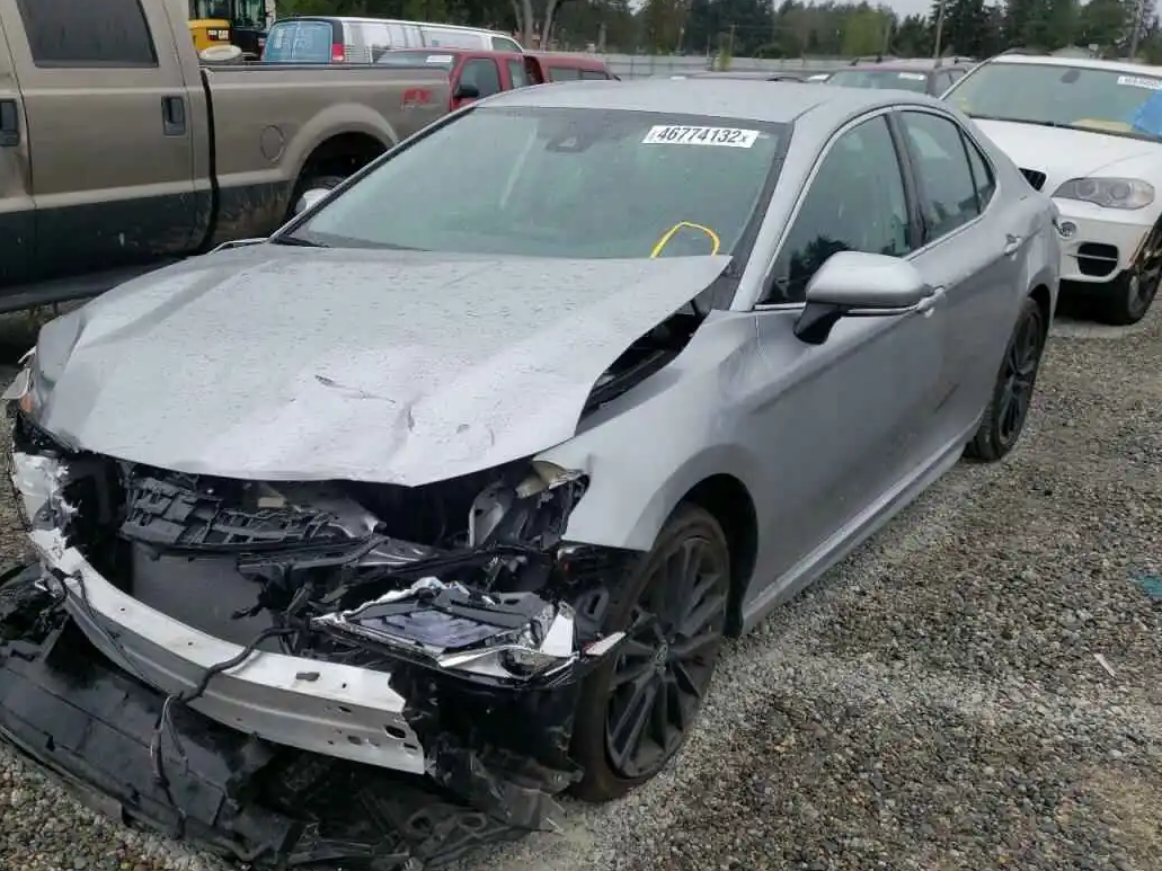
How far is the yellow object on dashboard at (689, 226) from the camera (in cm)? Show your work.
Opposite edges: (651, 248), (721, 245)
Actual size ≈ 19.6 cm
Size in pixels = √((721 − 651)² + (248 − 245)²) = 70 px
Focal length ≈ 1200 px
Depth = focal length × actual size / size in pixels = 1200 × 19.6 / 70 = 336.0 cm
